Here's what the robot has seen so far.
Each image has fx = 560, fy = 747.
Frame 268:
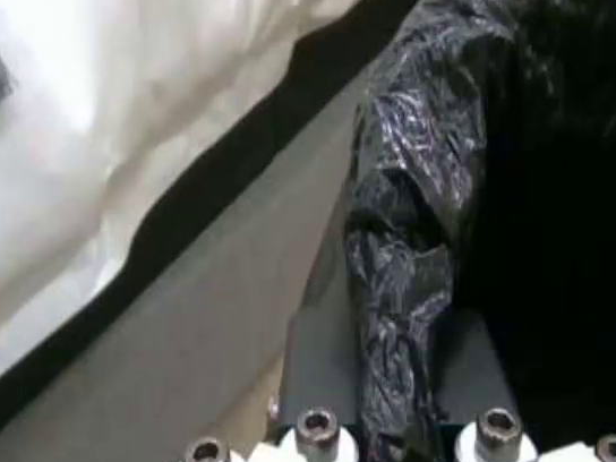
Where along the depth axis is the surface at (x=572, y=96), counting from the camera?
15.3 centimetres.

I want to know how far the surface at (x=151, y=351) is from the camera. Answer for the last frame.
53.2 centimetres.

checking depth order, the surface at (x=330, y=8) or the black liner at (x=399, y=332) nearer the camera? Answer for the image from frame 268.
The black liner at (x=399, y=332).

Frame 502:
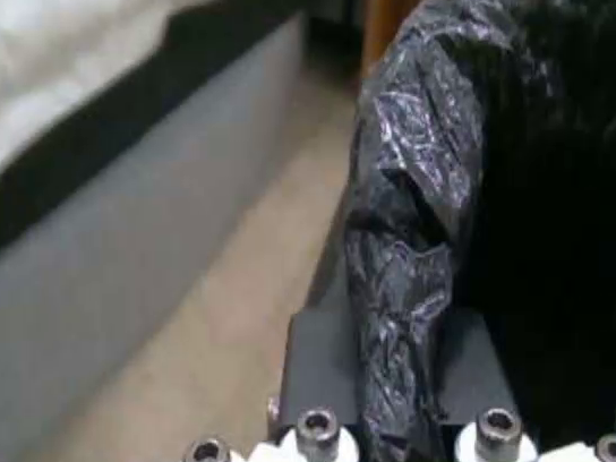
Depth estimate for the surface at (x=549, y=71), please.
14.8 centimetres.

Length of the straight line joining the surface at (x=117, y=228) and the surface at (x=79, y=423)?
17.4 centimetres.

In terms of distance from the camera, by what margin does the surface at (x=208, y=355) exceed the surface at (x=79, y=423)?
9.6 centimetres.

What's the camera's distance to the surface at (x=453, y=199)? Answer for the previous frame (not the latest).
11.1 centimetres.

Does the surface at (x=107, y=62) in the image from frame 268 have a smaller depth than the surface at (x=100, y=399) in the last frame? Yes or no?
Yes.

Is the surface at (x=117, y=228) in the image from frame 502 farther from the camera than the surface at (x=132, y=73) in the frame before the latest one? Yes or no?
Yes.

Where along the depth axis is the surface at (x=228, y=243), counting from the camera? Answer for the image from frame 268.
59.8 centimetres.

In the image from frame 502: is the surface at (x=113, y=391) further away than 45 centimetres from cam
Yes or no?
Yes.

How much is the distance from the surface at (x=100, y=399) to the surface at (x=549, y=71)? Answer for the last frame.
62.7 centimetres.

